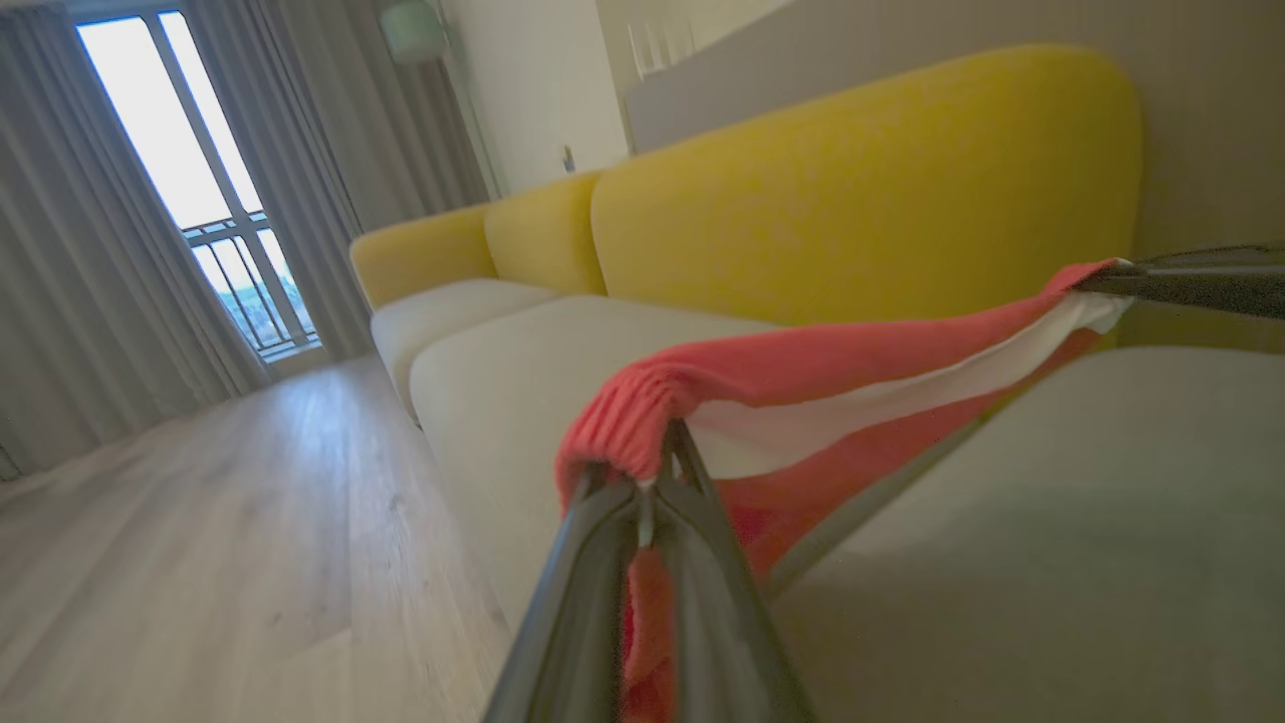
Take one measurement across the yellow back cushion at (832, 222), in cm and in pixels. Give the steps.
Physical size ≈ 112.6 cm
Edge pixels: (606, 286), (1141, 136)
Size in pixels = √((1141 - 606)² + (286 - 136)²) = 556 px
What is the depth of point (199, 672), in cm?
85.4
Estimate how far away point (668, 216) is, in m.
1.085
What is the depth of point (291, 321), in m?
2.998
